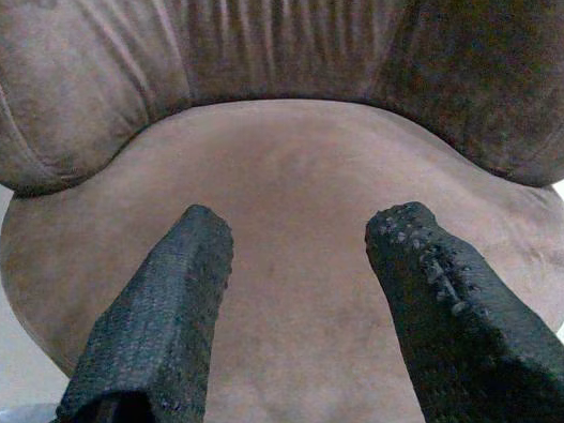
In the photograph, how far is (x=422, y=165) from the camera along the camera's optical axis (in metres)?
0.646

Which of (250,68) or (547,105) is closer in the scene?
(547,105)

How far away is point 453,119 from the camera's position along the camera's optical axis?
0.683 meters

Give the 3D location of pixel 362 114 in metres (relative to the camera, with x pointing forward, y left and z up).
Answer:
(0.736, -0.137, 0.167)

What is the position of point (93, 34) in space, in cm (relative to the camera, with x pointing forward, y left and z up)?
(55.6, 25.3, 23.7)

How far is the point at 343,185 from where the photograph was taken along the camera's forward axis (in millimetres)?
586

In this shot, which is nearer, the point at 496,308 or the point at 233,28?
the point at 496,308

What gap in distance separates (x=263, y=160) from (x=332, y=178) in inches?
4.02

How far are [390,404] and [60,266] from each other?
40.7 cm

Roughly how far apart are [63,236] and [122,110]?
0.698 ft

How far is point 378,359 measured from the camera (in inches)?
17.79

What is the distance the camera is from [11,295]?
518 millimetres

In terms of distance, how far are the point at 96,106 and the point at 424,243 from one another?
1.971ft

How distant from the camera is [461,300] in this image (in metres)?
0.066

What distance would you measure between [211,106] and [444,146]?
397 millimetres

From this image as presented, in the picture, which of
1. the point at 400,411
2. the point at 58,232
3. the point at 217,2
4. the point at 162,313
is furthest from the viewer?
the point at 217,2

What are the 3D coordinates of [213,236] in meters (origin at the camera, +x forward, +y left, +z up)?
(0.091, 0.015, -0.005)

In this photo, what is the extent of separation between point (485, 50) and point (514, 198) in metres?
0.214

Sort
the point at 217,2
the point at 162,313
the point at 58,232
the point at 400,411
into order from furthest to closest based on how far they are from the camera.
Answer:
the point at 217,2, the point at 58,232, the point at 400,411, the point at 162,313

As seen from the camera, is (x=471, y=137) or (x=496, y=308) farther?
(x=471, y=137)

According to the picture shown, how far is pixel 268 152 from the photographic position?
0.631 metres

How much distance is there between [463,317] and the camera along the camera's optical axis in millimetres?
64

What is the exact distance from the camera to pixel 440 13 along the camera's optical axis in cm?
63.1
